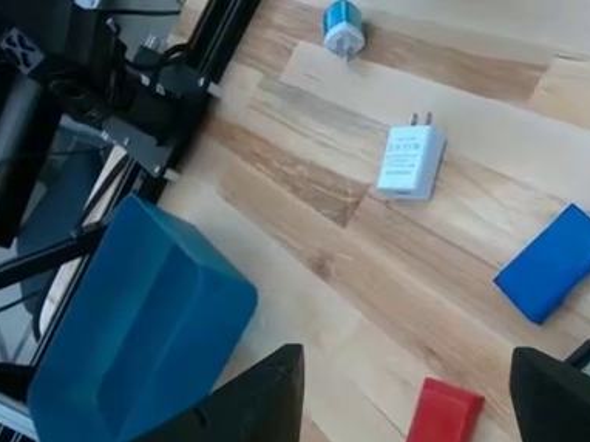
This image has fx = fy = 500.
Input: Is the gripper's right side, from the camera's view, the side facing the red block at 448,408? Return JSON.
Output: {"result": "yes"}
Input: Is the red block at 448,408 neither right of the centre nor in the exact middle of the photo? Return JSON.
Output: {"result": "no"}
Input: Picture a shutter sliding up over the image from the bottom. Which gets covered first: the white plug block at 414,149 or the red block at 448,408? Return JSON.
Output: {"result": "the red block"}
